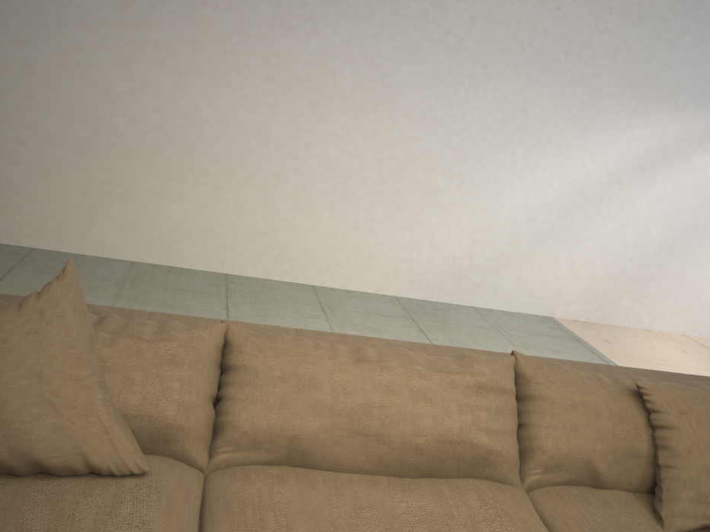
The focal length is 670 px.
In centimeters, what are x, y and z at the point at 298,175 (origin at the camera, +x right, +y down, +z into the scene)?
(-37, -59, 434)

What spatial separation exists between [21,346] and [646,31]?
4.52 meters

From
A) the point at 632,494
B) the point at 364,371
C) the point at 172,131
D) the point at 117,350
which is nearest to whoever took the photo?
the point at 117,350

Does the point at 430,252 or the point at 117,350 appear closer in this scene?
the point at 117,350

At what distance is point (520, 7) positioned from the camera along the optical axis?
4311mm

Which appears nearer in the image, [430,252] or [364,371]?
[364,371]

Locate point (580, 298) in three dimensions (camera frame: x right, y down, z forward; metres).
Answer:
(1.68, 0.24, 5.00)

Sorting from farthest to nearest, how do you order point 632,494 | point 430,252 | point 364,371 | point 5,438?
point 430,252 → point 632,494 → point 364,371 → point 5,438

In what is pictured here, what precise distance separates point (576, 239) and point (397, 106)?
167 centimetres

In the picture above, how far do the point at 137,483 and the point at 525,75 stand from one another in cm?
383

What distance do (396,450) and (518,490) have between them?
0.35 m

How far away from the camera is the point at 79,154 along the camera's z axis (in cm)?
405

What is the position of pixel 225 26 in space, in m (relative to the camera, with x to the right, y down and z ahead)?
(-0.79, -1.46, 4.00)

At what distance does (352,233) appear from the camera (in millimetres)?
4518

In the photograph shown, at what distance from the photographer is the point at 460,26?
4.27m

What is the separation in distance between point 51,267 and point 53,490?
2.78m

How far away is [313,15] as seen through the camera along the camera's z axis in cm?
408

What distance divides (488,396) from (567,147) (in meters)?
3.34

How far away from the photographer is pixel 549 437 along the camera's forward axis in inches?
69.5

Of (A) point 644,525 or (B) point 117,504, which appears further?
(A) point 644,525

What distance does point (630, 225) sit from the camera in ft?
16.1

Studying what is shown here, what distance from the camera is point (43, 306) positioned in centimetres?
145

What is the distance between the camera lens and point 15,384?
1.36 meters
